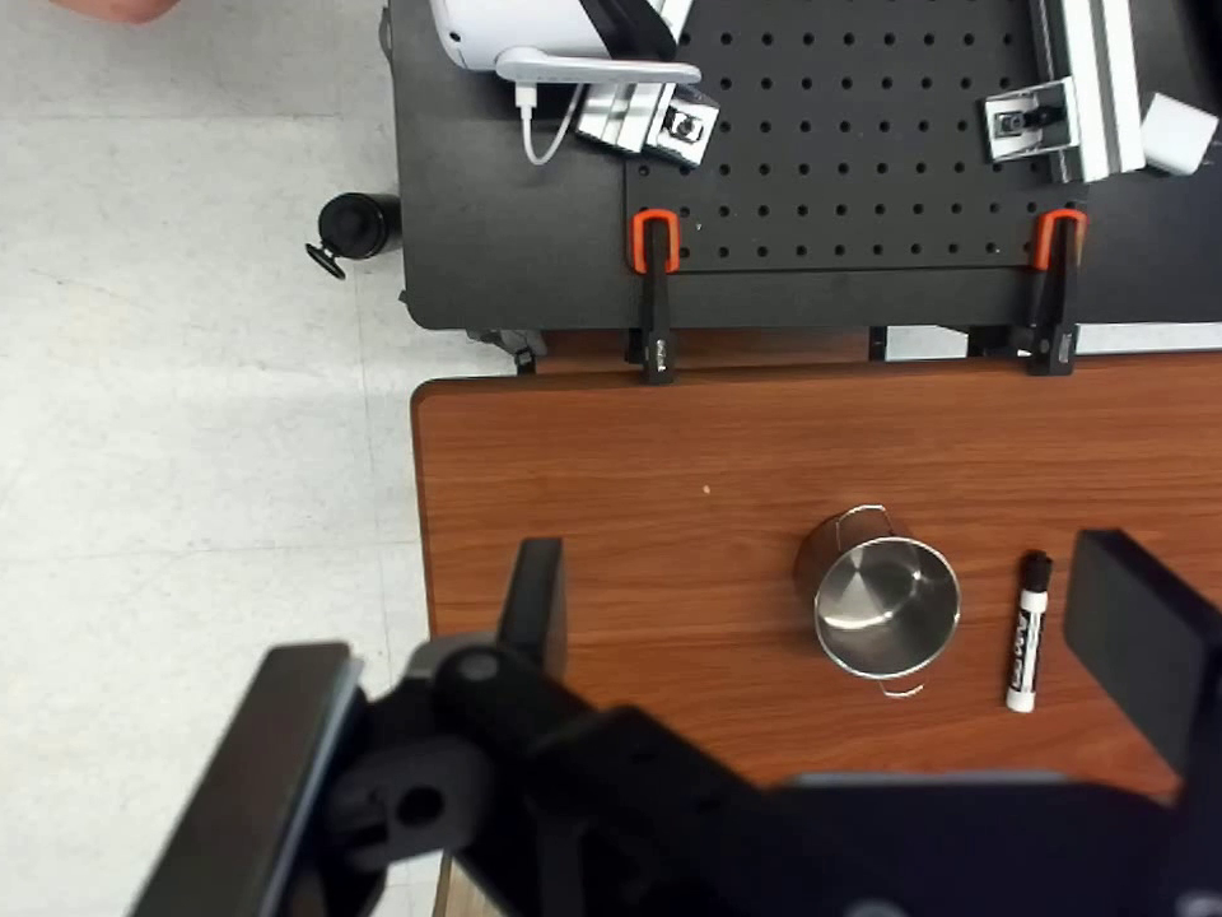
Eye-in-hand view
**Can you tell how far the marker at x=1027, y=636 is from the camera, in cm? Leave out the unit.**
69.2

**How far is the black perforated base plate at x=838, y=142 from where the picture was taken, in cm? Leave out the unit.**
60.1

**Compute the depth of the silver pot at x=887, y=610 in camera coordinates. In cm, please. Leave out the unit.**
66.7

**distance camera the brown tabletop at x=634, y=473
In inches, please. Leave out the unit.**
25.2

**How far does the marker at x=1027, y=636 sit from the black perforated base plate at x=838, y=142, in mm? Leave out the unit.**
382

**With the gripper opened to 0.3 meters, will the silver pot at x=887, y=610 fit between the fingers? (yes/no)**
Yes

